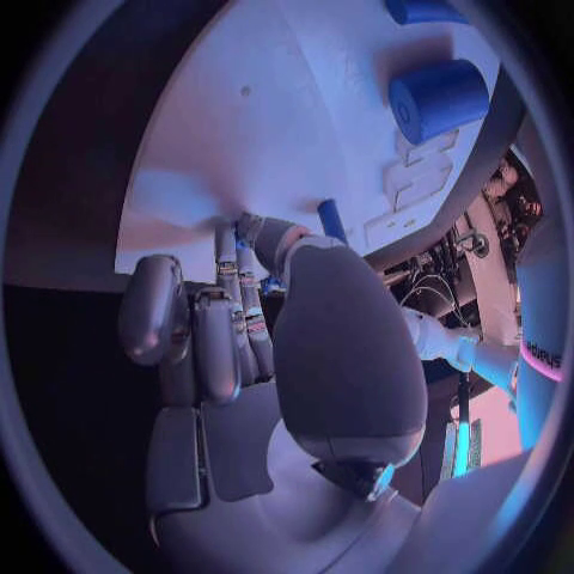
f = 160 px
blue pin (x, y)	(331,219)
